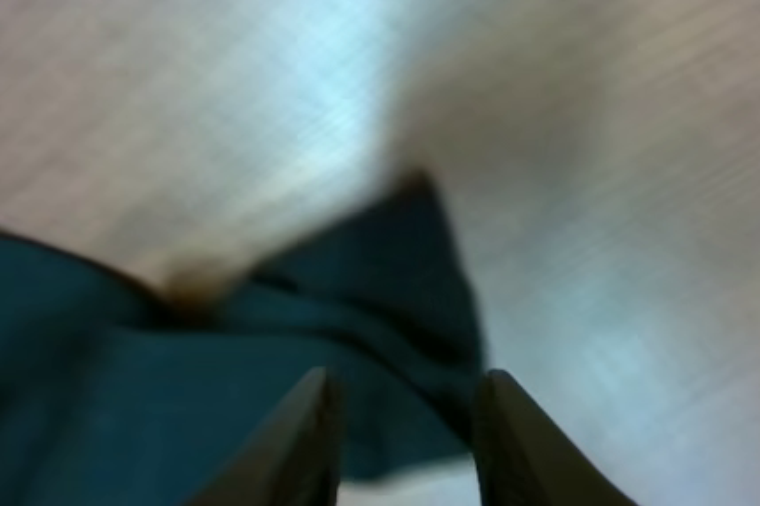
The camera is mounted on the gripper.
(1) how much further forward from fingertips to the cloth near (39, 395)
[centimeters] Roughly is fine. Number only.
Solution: 11
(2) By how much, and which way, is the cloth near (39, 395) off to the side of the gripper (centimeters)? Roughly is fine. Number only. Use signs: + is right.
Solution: -16
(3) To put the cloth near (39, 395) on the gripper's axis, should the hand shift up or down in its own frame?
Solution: down
